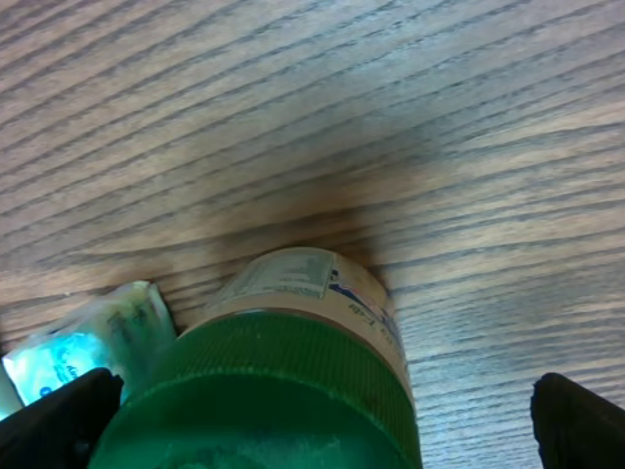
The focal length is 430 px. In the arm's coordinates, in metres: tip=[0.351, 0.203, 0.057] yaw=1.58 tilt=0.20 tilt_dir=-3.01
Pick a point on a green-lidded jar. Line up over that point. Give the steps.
Green-lidded jar: pixel (276, 395)
Where the gripper would land: (337, 392)
Gap right in the image ≈ -0.010 m
Gap up in the image ≈ 0.014 m
Image right, in the arm's axes = (cos(yaw), sin(yaw)) = (cos(1.58), sin(1.58)) = (-0.009, 1.000)
Image up, in the arm's axes = (-sin(yaw), cos(yaw)) = (-1.000, -0.009)
Move = gap right × image right + gap up × image up = -0.010 × (-0.009, 1.000) + 0.014 × (-1.000, -0.009) = (-0.014, -0.010) m
New position = tip + move = (0.351, 0.203) + (-0.014, -0.010) = (0.337, 0.193) m
Length of the move = √((-0.014)² + (-0.010)²) = 0.017 m
Lined up already (within 0.02 m)? 0.017 < 0.02, so yes
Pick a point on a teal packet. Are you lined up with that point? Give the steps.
Teal packet: pixel (114, 334)
Where the gripper would land: (337, 392)
Gap right in the image ≈ -0.067 m
Gap up in the image ≈ -0.001 m
Image right, in the arm's axes = (cos(yaw), sin(yaw)) = (cos(1.58), sin(1.58)) = (-0.009, 1.000)
Image up, in the arm's axes = (-sin(yaw), cos(yaw)) = (-1.000, -0.009)
Move = gap right × image right + gap up × image up = -0.067 × (-0.009, 1.000) + (-0.001) × (-1.000, -0.009) = (0.002, -0.067) m
New position = tip + move = (0.351, 0.203) + (0.002, -0.067) = (0.353, 0.136) m
Length of the move = √(0.002² + (-0.067)²) = 0.067 m
Lined up (within 0.02 m)? 0.067 ≥ 0.02, so no
